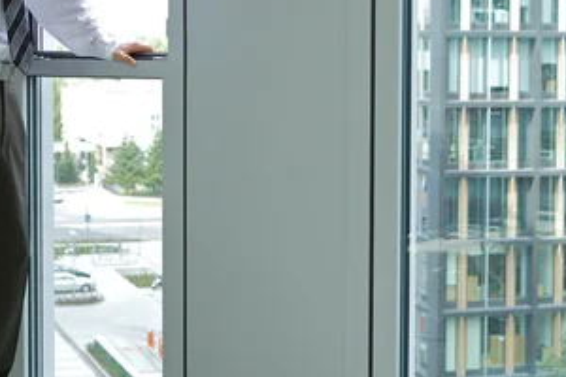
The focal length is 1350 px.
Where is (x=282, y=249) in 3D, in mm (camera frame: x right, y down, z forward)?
(-2, 138, 3057)

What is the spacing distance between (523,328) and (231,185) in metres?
0.76

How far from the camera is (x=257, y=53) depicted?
304cm

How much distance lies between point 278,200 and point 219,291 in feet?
0.92

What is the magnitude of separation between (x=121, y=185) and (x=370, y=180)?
0.72 meters

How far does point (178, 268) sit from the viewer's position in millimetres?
3234

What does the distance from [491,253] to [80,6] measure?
3.77 ft

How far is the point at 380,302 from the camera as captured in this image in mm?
2922

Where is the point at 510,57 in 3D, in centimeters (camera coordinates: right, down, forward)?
(47, -27, 275)

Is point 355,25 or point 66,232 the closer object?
point 355,25

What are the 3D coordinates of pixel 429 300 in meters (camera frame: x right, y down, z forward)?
(0.31, 0.24, 2.91)

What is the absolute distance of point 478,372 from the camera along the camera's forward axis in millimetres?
2856

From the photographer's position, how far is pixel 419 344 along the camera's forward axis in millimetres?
2927

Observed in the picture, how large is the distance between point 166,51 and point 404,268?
2.61 ft

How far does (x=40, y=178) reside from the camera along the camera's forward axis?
11.3 feet

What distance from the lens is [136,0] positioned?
3.27 metres

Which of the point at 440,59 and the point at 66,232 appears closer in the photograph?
the point at 440,59

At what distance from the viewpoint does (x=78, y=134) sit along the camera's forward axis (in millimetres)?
3383

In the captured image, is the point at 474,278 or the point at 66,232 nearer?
the point at 474,278

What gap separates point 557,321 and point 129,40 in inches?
49.2

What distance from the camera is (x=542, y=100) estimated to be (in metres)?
2.72
